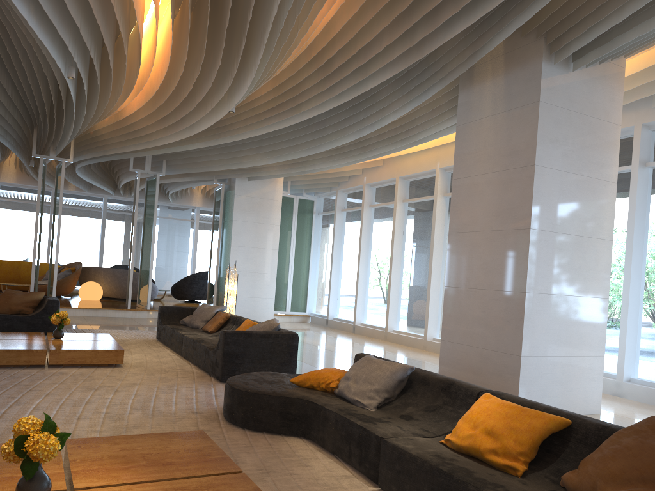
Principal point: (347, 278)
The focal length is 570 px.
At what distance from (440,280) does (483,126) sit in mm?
5032

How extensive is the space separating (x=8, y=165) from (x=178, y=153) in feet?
26.8

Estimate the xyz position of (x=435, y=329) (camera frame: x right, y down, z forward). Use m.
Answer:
(1.71, 0.99, 10.92)

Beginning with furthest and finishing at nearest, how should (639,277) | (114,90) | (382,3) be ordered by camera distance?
(114,90) > (639,277) > (382,3)

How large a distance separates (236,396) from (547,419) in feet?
8.00

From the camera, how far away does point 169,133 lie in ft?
32.9

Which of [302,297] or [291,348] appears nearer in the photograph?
[291,348]

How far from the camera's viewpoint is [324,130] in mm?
9648

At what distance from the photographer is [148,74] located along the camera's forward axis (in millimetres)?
8420

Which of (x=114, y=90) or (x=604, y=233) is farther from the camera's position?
(x=114, y=90)

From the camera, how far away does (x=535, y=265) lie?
18.3ft

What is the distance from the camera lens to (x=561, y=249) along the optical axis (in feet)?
18.9

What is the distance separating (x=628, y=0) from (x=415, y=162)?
7.08 metres

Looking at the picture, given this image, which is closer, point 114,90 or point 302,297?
point 114,90

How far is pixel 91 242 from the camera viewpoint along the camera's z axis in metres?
19.4

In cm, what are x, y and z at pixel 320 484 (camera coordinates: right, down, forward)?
(-16, 124, 340)

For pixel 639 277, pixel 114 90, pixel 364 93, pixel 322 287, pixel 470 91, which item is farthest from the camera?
pixel 322 287

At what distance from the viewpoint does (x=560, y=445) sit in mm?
3075

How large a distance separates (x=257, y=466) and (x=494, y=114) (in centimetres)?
440

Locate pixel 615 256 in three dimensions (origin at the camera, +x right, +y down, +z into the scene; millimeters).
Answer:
(3635, -292, 7678)

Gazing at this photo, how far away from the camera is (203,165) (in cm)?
1294

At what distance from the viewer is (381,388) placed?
4.21 metres

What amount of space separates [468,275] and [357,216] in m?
7.89
